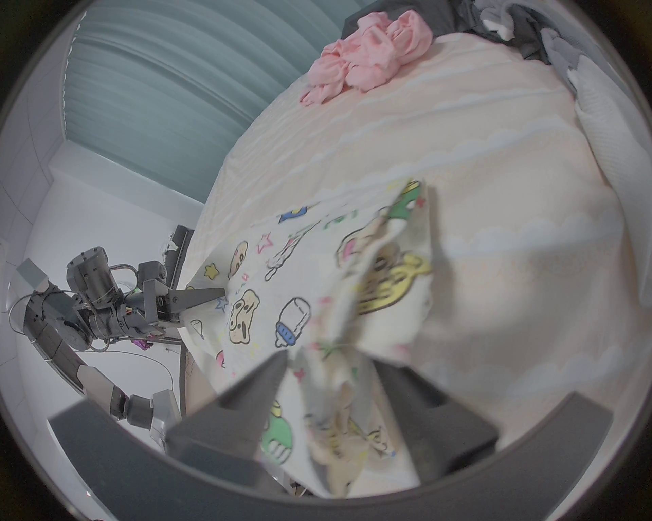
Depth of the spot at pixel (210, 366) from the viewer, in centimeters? About 28.3 cm.
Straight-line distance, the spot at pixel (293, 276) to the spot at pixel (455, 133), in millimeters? About 172 mm.
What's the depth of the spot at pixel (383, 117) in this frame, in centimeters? About 16.5 cm.
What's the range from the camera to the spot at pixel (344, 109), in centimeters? About 23.2 cm.
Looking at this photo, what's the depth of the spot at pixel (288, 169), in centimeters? About 27.8 cm.
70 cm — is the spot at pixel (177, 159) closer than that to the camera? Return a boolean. False
